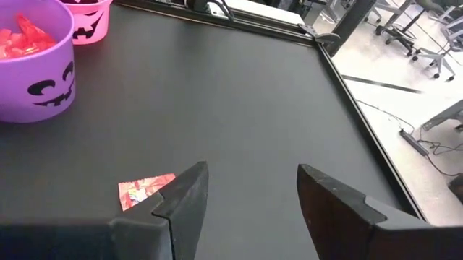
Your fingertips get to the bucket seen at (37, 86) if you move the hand 23.6 cm left, 1.0 cm up and 17.2 cm forward.
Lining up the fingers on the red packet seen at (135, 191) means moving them 13.6 cm left and 12.1 cm down.
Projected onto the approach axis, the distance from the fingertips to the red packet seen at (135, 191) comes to 15.6 cm.
